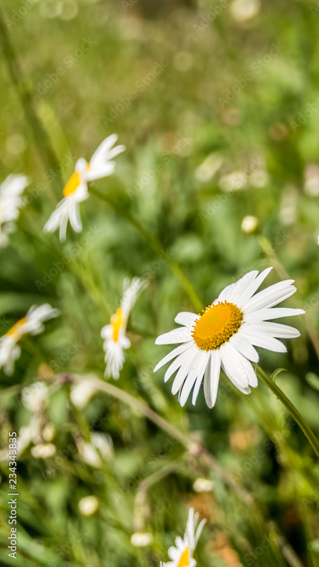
Query: Check whether the distance from the camera to the yellow pollen disc near (217, 325) exceeds 40 cm. True or false?
Result: False
Query: Check whether the distance from the camera to the white daisy flower near (227, 338) exceeds 30 cm. True or false?
Result: False
Query: Check whether the distance from the camera to the point at (208, 338) exceeds 50 cm. True or false?
Result: False
Query: Check whether the distance from the camera to the white petal near (272, 314) exceeds 49 cm. True or false?
Result: False
Query: Check whether the distance from the camera to the point at (210, 341) exceeds 15 cm. True or false?
Result: True
Query: Check whether the distance from the camera to the point at (236, 352) exceeds 30 cm. True or false?
Result: False
Query: Find the depth of the point at (261, 310). Measure in cm.
Result: 23.7 cm
Query: How distant is the white petal near (272, 314) from the point at (208, 338) (cm)?
Result: 2.2 cm
